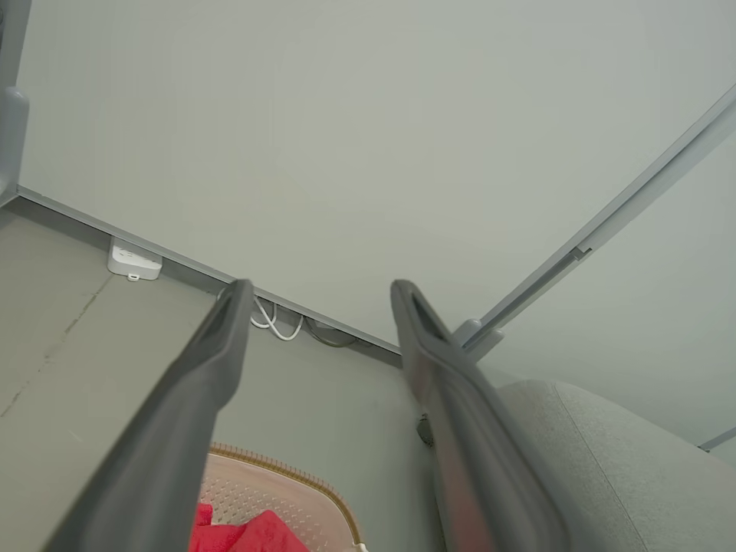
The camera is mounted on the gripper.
Need depth of the point at (325,198) from the camera. Spell it out.
Answer:
sixty-five centimetres
is the point at (290,43) closer than 30 centimetres to the camera
Return a boolean.
Answer:
false
Determine whether the point at (610,498) is positioned farther from the camera than the point at (574,355). Return a boolean.
Answer:
false
distance from the point at (610,498) to the point at (574,355)? Spell it out.
Answer:
fifty-eight centimetres
Nearer to camera: the point at (548,263), or the point at (202,126)?
Answer:
the point at (202,126)
